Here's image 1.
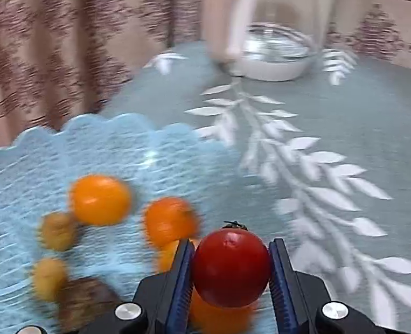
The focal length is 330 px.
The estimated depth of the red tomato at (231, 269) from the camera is 10.6 cm.
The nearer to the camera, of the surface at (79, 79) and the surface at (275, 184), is the surface at (275, 184).
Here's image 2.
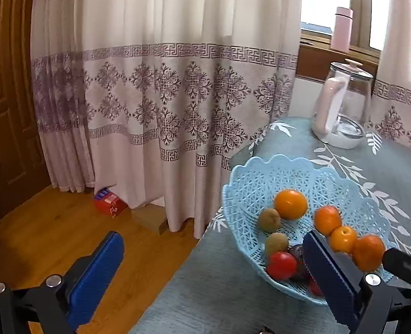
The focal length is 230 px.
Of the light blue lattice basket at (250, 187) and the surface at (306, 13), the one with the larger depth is the surface at (306, 13).
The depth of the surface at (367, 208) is 24.1 cm.
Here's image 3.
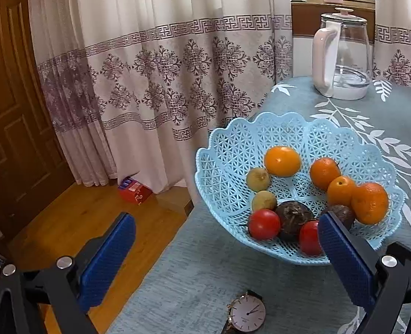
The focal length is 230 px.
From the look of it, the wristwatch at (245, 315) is 14.7 cm from the camera.
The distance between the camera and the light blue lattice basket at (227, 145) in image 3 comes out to 26.5 cm.
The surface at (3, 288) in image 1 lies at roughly 16.9 cm from the camera.
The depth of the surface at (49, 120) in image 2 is 106.9 cm.
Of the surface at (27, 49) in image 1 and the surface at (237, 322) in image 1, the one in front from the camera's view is the surface at (237, 322) in image 1.
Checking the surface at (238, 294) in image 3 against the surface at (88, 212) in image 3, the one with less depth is the surface at (238, 294) in image 3.
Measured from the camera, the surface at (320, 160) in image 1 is 31.5 cm away.
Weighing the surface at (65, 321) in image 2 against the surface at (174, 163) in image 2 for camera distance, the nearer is the surface at (65, 321) in image 2.
